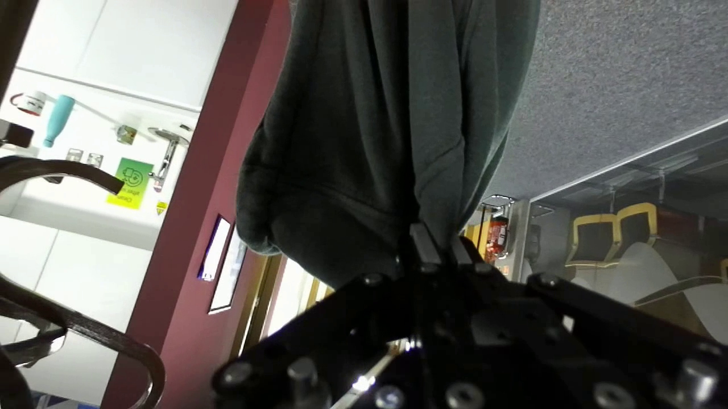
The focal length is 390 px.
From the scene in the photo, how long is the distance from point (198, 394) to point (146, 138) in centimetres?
155.8

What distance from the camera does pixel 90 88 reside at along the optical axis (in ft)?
5.951

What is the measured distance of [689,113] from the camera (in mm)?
2418

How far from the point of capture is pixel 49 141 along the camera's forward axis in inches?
74.88

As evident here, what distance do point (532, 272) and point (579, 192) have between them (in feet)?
3.059

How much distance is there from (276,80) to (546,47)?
1.541m

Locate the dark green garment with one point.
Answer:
[393, 125]

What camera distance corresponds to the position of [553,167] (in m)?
3.637

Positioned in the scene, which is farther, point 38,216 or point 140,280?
point 38,216

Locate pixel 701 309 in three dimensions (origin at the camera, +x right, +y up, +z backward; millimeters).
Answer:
(2043, -631, -2319)

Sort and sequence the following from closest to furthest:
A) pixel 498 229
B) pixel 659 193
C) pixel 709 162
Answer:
pixel 709 162, pixel 659 193, pixel 498 229

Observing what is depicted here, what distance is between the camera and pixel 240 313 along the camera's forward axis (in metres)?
2.866

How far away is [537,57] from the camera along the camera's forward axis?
7.372 ft

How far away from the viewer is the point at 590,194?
354.8 cm

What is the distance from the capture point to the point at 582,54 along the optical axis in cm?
214.9

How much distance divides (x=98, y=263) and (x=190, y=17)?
130.9 centimetres

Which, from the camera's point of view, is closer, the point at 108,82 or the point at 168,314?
the point at 168,314

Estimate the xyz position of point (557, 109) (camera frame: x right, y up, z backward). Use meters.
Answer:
(1.382, 0.659, -2.706)
